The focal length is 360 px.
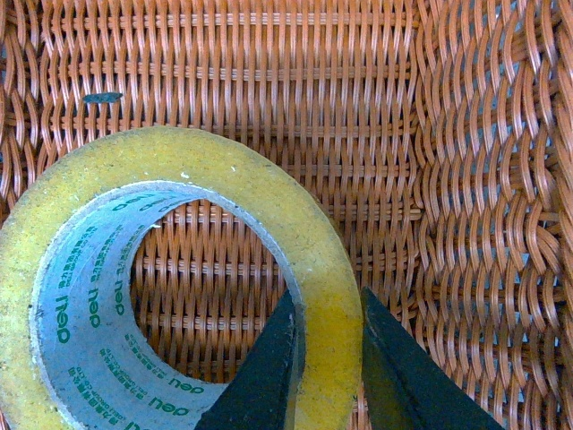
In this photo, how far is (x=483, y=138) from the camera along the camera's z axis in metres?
0.131

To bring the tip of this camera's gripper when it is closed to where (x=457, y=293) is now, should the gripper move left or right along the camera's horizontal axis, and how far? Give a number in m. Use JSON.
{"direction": "right", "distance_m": 0.059}

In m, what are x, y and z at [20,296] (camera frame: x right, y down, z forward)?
(-0.072, 0.021, 0.095)

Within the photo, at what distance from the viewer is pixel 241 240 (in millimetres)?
153

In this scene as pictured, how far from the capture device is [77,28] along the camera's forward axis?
0.153 metres

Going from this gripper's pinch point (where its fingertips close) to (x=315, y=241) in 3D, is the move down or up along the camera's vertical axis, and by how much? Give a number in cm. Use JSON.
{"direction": "up", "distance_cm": 1.7}

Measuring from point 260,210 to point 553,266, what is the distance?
94 mm

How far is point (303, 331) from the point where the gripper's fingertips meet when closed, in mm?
13

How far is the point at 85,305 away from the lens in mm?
116

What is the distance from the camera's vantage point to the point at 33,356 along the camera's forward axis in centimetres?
9.4

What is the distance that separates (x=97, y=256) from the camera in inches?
4.67

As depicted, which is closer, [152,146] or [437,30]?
[152,146]

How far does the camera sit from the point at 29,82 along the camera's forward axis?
151 mm

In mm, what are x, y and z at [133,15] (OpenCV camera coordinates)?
(-67, -90, 156)

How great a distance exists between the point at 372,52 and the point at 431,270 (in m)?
0.097

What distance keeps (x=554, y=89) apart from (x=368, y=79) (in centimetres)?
6.8

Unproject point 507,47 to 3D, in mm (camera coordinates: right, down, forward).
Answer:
(77, -61, 124)

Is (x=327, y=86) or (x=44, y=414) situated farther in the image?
(x=327, y=86)

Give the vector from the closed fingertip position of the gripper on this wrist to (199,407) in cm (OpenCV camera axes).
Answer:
(-3.8, 4.2, 2.2)

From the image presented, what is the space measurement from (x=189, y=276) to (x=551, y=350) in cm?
13.2

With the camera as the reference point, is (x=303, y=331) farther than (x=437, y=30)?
No

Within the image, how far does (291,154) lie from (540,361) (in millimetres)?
116

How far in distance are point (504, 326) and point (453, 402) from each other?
7.9 cm

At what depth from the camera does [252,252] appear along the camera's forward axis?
0.155m

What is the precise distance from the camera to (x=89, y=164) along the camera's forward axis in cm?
9.4
